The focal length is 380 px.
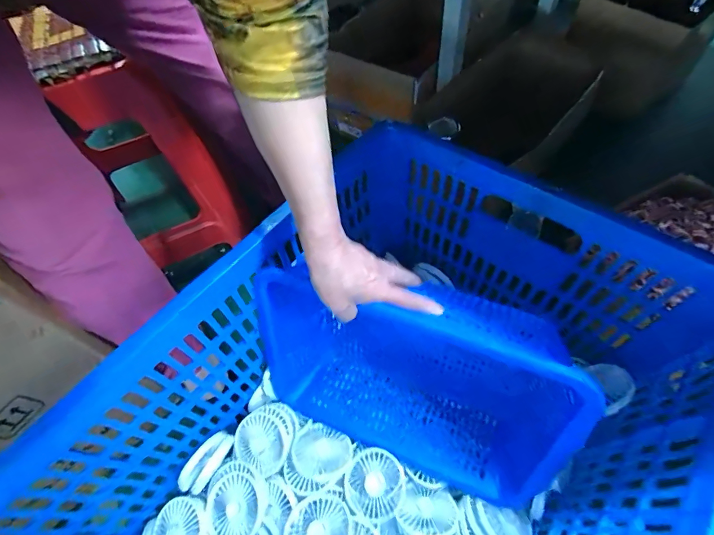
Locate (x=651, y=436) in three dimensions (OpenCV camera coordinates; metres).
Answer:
(0.317, 0.183, 0.407)

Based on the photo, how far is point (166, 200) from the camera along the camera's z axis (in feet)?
3.308

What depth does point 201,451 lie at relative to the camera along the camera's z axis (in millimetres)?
528

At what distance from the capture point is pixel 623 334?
1.697 feet

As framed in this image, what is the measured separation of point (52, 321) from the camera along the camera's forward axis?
1.453 feet

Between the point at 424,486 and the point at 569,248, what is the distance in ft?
1.240

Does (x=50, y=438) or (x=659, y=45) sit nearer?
(x=50, y=438)

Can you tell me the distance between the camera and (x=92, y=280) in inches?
18.40

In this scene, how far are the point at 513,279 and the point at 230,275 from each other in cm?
40.5

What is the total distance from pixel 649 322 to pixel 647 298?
0.168ft

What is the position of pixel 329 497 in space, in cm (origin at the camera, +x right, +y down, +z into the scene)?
(-3.8, 31.6, 51.8)

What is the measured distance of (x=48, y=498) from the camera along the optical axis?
0.361 metres

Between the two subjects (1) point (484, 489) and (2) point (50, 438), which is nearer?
(2) point (50, 438)

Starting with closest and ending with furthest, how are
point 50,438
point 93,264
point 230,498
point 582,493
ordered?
point 50,438 < point 93,264 < point 582,493 < point 230,498

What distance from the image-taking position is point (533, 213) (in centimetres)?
46.1

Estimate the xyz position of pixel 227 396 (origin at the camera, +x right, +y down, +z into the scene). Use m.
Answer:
(-0.185, 0.185, 0.541)

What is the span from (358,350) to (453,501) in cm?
25.3

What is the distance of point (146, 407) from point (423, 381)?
1.257 feet

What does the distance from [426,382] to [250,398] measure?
276 millimetres

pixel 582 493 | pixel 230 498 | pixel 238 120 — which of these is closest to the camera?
pixel 582 493

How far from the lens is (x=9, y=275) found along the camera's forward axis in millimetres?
418

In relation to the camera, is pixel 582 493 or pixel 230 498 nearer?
pixel 582 493

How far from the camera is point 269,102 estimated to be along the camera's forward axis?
1.005ft
